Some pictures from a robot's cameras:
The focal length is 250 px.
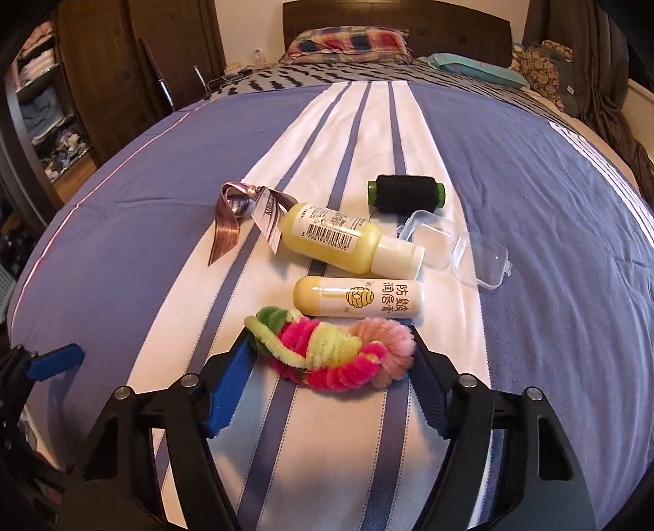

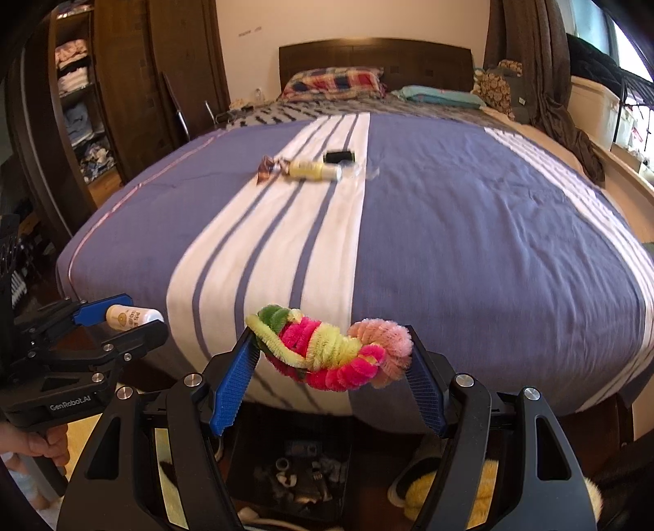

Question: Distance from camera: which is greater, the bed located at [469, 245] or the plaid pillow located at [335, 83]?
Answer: plaid pillow

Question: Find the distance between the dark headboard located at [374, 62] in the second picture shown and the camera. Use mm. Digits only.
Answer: 1348

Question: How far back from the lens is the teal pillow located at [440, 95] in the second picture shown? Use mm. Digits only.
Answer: 1139

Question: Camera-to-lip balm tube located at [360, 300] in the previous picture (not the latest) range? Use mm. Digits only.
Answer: 118

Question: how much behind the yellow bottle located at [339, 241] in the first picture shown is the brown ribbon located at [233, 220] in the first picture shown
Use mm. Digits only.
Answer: 48

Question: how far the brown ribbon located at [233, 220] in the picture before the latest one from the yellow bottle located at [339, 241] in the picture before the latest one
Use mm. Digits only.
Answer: 93

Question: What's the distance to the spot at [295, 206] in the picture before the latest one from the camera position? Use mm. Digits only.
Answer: 146

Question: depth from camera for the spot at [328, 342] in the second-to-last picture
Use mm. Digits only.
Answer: 100

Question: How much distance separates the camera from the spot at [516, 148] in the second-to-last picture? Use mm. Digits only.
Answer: 252

